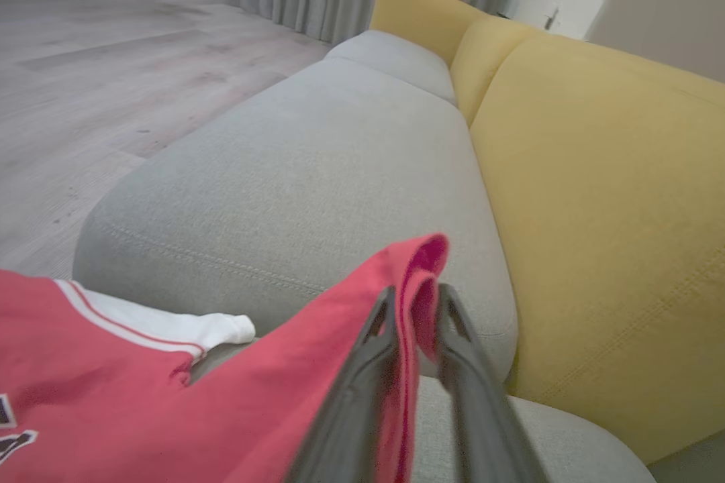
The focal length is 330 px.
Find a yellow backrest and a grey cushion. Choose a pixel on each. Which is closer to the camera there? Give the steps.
Yellow backrest: at (664, 178), depth ≈ 35.2 cm
Grey cushion: at (329, 172), depth ≈ 49.6 cm
Compare the depths: 35.2 < 49.6
Answer: yellow backrest
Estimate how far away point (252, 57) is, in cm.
187.8
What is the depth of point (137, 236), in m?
0.34
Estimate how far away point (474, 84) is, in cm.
129.4
